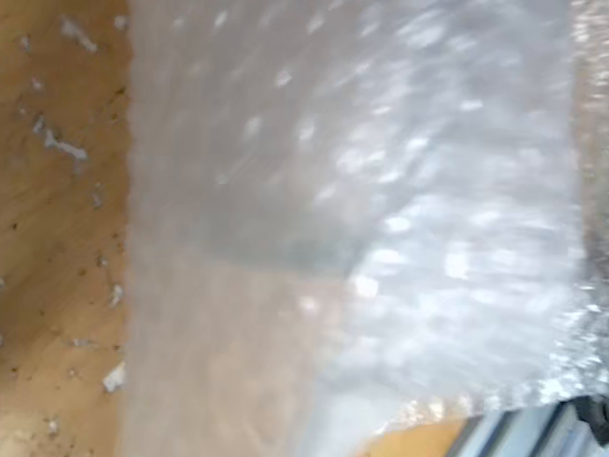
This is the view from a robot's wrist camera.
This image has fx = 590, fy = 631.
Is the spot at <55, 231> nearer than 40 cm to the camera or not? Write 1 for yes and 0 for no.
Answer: 1
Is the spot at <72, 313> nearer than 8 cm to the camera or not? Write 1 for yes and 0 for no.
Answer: 0
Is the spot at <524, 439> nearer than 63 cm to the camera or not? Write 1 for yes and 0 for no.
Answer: 1
